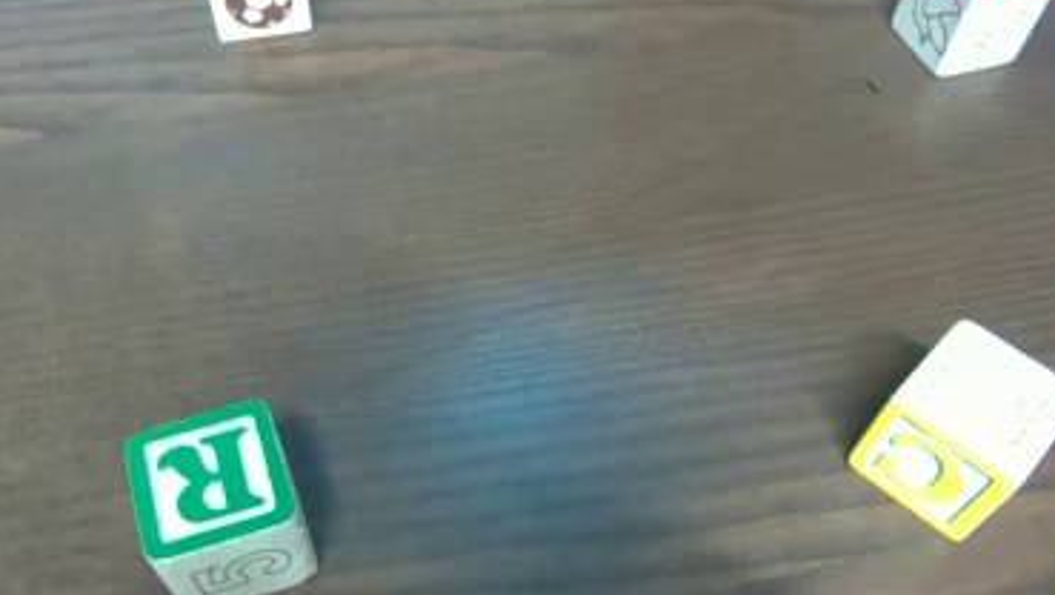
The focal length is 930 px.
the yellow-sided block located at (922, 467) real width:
2.9 cm.
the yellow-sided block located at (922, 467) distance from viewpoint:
20.0 cm.
